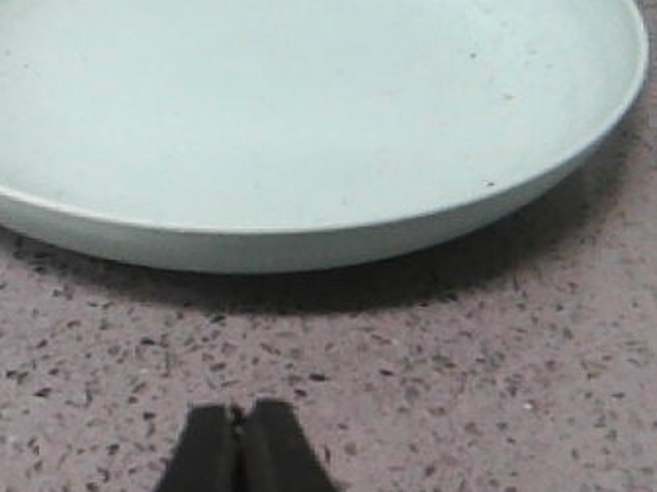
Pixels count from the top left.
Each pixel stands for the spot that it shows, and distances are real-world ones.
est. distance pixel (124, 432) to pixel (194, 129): 9.2 cm
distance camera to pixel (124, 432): 16.9 cm
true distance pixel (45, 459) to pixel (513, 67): 16.8 cm
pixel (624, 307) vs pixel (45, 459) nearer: pixel (45, 459)
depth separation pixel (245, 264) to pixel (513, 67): 8.9 cm
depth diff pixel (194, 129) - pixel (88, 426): 6.8 cm
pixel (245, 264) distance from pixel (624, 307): 8.1 cm
